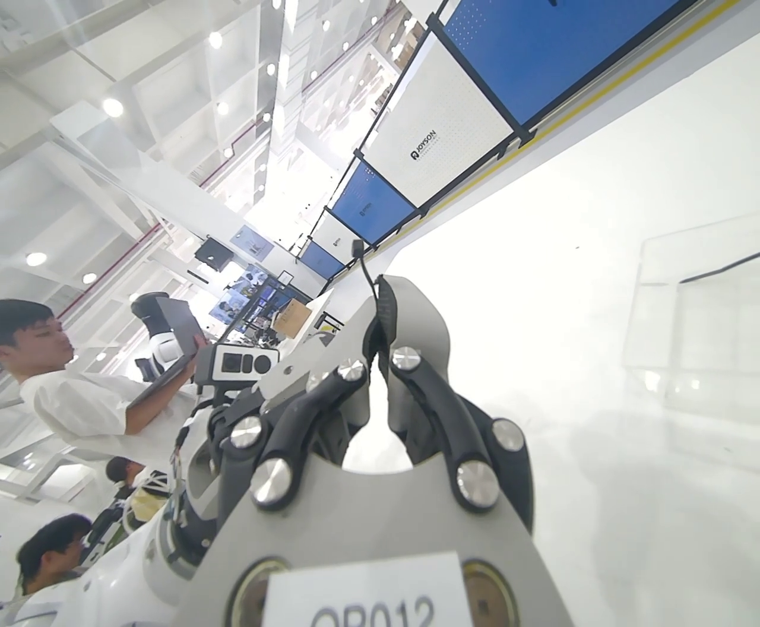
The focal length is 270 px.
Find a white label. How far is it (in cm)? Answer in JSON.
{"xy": [420, 591], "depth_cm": 4.4}
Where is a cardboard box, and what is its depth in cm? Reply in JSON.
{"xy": [291, 319], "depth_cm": 172.0}
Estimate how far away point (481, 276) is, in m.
0.37
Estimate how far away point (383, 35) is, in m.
4.97
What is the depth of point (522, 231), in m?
0.36
